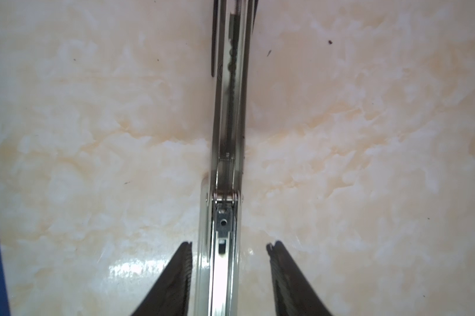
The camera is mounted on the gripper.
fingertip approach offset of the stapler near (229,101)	63mm
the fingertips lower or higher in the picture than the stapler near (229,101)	lower
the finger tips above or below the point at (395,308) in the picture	above
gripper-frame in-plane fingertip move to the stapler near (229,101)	1mm to the right; 51mm up
